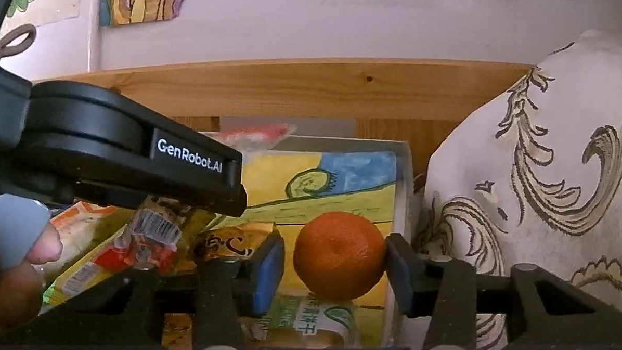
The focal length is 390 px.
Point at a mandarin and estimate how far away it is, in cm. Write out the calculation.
Position in the image: (340, 250)
Endpoints: (294, 249), (385, 263)
Size in pixels = sqrt((385 - 294)**2 + (263 - 249)**2) = 92 px
Actual size ~ 3.0 cm
Depth = focal length * actual size / size in pixels = 390 * 3.0 / 92 = 12.7 cm
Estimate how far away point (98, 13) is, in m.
0.439
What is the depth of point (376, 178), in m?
0.312
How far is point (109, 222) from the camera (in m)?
0.219
